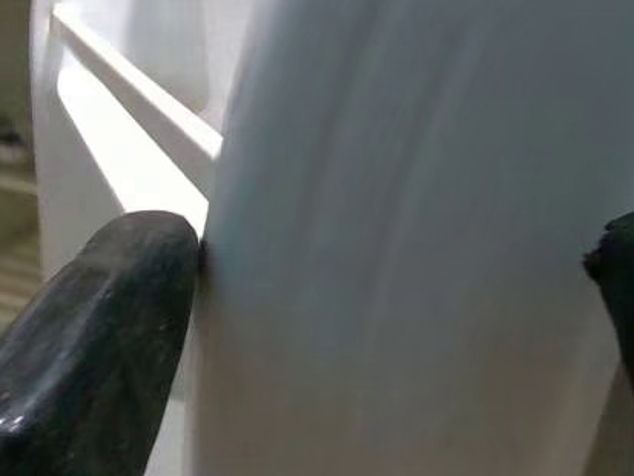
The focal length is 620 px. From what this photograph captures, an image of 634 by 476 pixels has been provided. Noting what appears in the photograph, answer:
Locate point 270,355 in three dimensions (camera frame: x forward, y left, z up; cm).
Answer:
(10.1, 0.7, -1.9)

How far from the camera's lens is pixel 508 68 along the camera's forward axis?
8.5 cm

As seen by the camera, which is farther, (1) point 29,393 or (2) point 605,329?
(2) point 605,329

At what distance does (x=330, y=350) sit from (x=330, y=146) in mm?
32

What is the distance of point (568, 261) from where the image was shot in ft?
0.313

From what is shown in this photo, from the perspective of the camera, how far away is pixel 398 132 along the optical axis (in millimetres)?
85

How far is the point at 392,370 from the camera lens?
0.322 ft

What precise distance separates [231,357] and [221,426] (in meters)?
0.014

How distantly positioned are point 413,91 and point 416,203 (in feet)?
0.052

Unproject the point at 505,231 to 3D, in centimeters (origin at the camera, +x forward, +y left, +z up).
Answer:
(9.3, -2.8, 0.1)

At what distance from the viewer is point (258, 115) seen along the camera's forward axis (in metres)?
0.089

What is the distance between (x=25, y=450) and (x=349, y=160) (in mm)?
51

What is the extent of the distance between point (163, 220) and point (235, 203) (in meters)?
0.011

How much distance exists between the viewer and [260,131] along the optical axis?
0.089 meters

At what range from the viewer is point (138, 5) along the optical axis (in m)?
0.357

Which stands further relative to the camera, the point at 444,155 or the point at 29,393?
the point at 444,155

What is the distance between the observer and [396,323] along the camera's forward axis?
0.095 meters

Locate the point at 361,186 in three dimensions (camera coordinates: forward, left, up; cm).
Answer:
(8.7, -0.6, 0.7)

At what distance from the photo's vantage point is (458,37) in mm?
82

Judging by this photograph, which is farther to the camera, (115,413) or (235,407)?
(235,407)
